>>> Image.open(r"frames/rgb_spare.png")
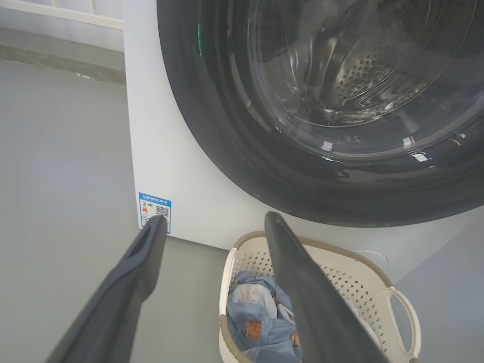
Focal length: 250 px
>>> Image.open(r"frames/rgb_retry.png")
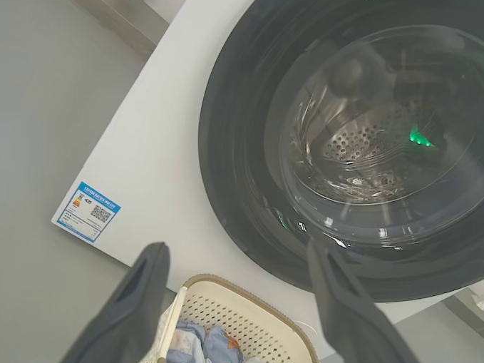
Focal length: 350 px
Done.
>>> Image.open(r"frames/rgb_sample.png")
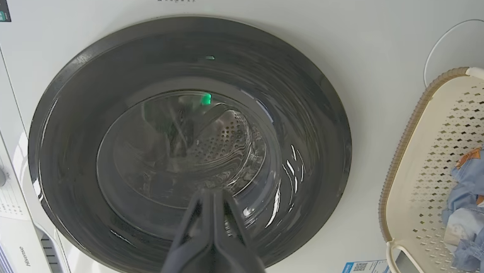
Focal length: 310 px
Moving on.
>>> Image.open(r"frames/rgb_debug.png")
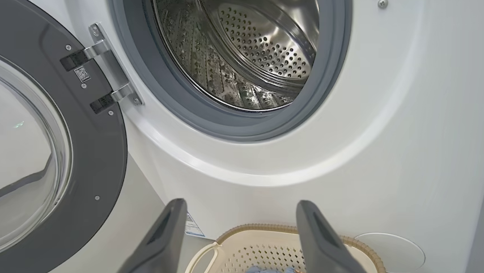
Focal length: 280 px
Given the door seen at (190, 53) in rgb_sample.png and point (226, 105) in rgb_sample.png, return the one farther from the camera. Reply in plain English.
Point (226, 105) in rgb_sample.png sits farther back.
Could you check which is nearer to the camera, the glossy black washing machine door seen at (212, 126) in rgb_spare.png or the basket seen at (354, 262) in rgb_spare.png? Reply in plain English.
The glossy black washing machine door, by the look of it.
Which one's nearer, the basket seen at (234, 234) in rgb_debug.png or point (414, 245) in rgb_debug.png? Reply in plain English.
That would be point (414, 245) in rgb_debug.png.
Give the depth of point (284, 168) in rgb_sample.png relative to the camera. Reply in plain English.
Close to 19.3 in.
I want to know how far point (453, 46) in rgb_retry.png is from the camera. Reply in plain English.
It's roughly 14.6 in from the lens.
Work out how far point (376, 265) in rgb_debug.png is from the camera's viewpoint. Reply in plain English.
The depth is 13.4 in.
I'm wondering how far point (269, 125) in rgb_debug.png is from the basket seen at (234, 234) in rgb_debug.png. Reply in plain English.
It comes to 8.7 in.
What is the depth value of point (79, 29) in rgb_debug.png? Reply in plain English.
I'd say 16.6 in.
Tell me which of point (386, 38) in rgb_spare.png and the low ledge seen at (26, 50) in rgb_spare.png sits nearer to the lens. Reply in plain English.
Point (386, 38) in rgb_spare.png is closest.
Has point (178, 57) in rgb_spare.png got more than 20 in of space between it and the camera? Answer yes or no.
No.
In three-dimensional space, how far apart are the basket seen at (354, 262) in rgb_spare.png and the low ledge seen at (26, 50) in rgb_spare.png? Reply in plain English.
About 54.2 in.
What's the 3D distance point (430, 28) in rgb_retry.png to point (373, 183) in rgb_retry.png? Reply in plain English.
approx 8.7 in
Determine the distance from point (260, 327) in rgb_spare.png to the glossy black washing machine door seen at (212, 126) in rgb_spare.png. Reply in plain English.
Roughly 12.4 in in a straight line.
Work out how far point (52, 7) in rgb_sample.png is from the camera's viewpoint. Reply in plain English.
12.9 in from the camera.
